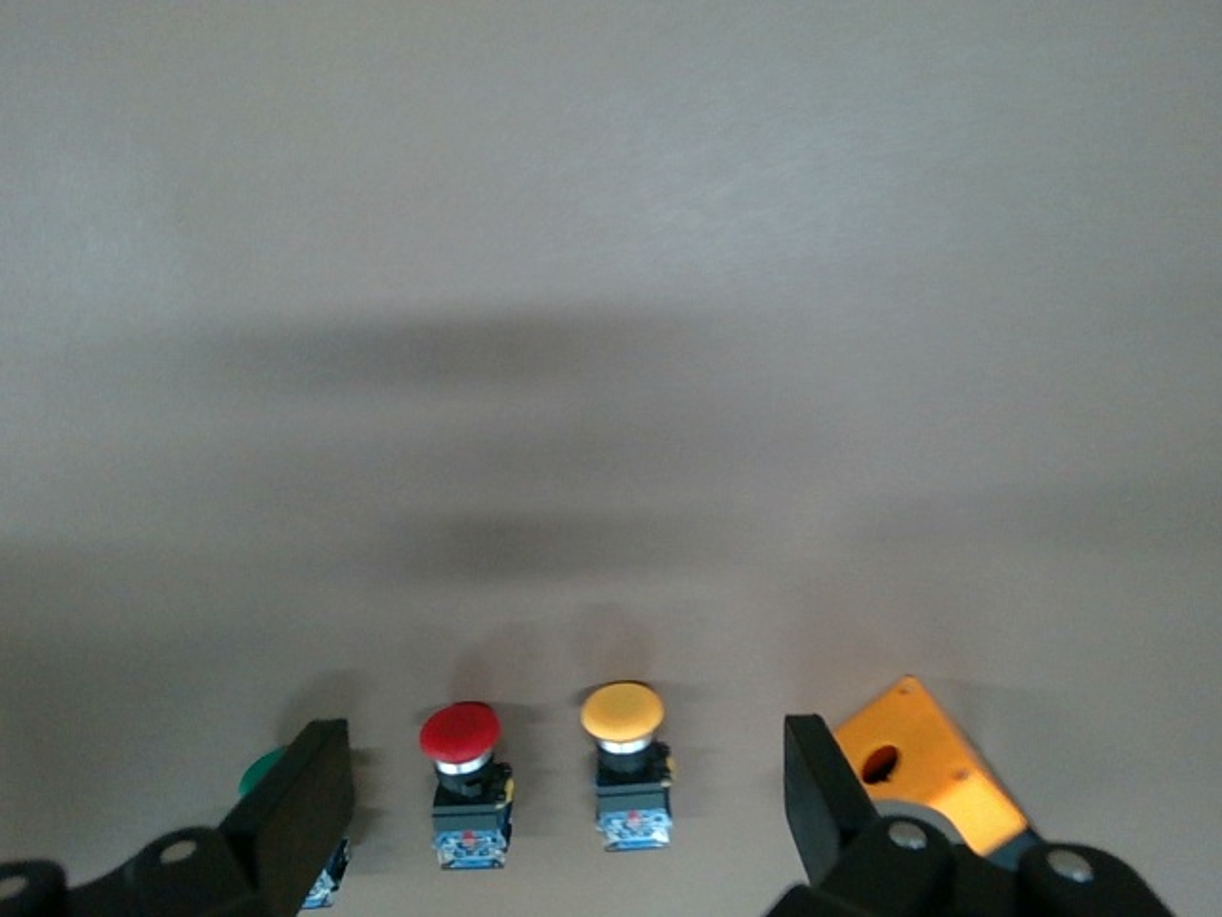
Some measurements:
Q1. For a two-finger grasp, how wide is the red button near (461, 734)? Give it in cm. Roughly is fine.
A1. 4

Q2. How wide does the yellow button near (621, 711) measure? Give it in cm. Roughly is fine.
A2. 4

